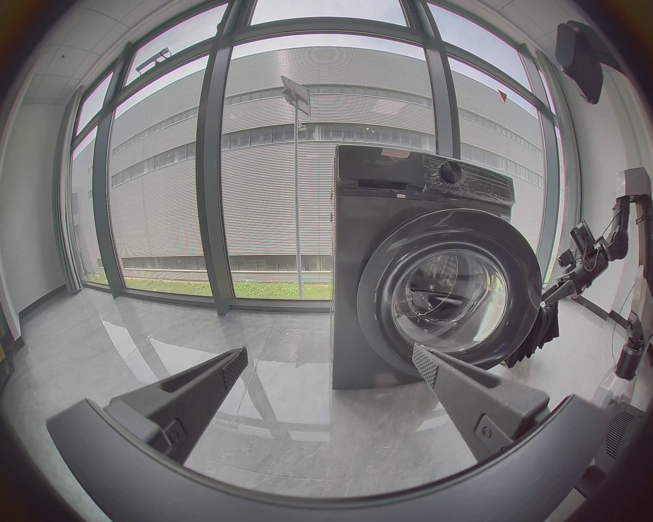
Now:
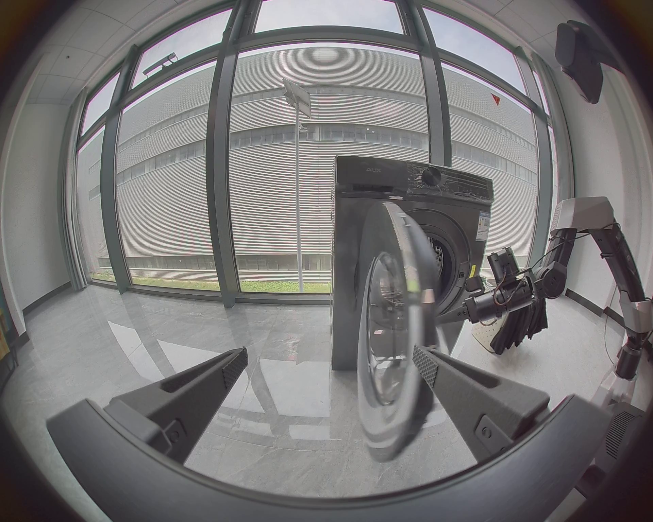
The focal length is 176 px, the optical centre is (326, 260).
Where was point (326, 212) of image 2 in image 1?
[326, 212]
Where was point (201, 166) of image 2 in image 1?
[195, 166]
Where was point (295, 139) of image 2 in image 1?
[294, 139]
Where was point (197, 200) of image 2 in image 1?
[189, 200]
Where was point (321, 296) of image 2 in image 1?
[320, 303]
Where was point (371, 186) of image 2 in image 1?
[381, 182]
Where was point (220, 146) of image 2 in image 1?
[211, 145]
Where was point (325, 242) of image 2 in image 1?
[325, 242]
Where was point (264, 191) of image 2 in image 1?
[259, 190]
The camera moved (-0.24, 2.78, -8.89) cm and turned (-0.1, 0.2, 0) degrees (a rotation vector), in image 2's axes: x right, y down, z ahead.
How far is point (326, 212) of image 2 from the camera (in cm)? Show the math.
Same point in image 1: (326, 212)
Lens distortion: small
Without the rotation = (326, 212) rotated by (0.1, -0.2, 0) degrees = (325, 212)
Disparity in x = 325 - 326 = -1 px, too small to triangulate
Depth by eye: about 113.9 cm
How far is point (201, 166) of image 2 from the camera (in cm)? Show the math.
Same point in image 1: (195, 166)
Lens distortion: too large to triangulate
Depth by eye: about 102.3 cm
